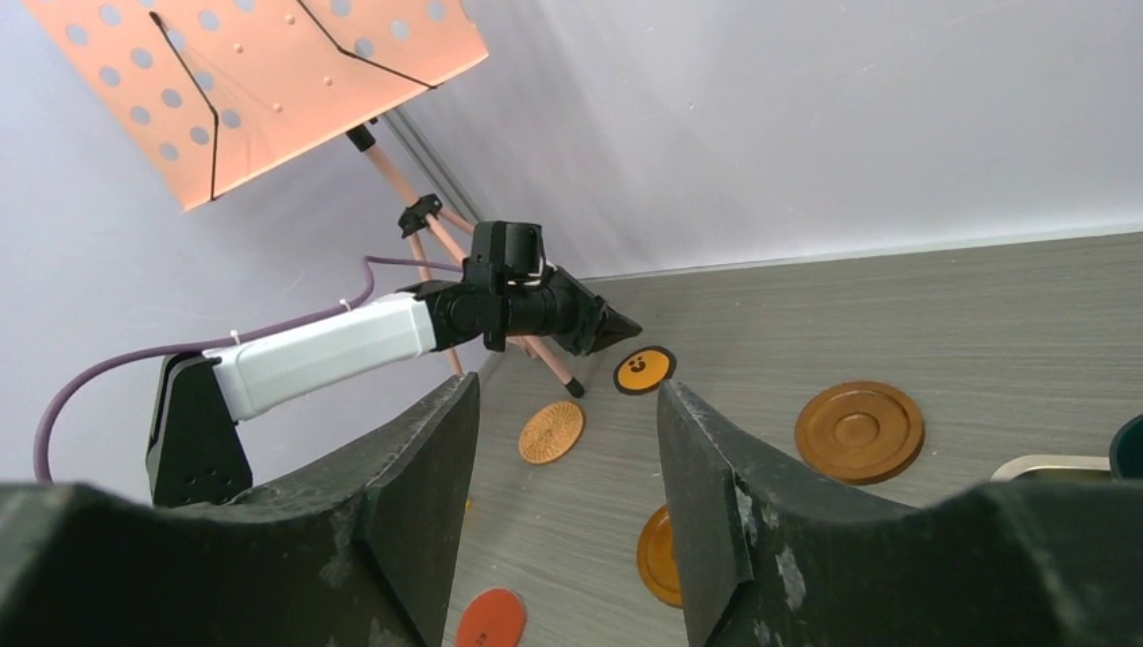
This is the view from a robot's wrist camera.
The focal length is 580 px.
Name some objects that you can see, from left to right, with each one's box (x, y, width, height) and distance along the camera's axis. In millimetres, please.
1. round cork coaster: [519, 400, 66, 64]; 768 mm
2. round cork coaster: [795, 381, 130, 104]; 534 mm

